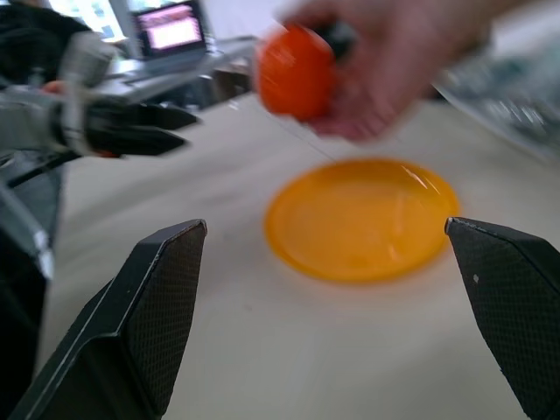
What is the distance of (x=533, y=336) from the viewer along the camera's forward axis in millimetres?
66

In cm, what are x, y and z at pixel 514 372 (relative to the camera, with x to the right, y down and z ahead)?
(5.1, 3.4, 7.2)

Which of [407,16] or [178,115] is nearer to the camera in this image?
[407,16]

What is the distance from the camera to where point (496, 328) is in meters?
0.079

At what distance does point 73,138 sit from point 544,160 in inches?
19.74

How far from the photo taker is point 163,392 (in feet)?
0.224

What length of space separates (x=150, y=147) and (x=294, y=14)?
0.204 metres

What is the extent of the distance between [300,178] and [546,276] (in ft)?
1.174

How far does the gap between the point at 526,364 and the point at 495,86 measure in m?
0.488

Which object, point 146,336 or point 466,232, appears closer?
point 146,336

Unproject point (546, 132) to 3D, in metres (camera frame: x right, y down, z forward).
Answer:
(0.289, -0.082, 0.363)

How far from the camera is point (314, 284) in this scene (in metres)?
0.305

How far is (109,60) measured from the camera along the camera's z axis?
0.365 meters

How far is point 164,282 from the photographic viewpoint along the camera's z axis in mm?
70

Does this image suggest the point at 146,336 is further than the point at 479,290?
No

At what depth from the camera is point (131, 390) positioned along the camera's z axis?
0.061 metres

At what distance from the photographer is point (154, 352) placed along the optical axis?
0.065m
